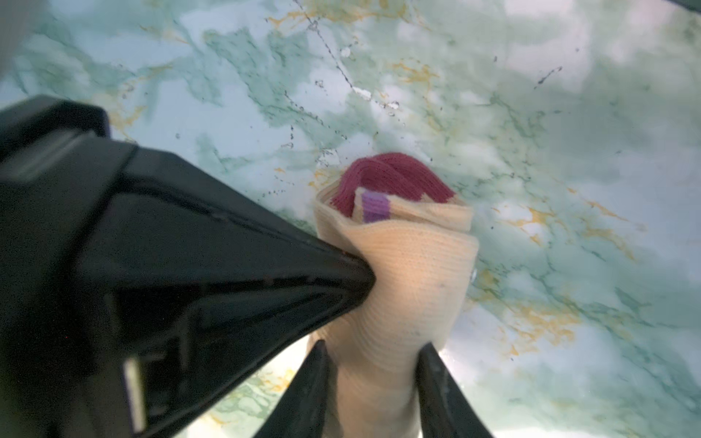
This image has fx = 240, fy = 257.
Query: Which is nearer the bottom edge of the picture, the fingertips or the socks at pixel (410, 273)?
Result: The fingertips
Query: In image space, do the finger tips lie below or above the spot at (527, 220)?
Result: Below
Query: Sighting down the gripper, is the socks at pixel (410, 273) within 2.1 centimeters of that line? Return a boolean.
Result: False
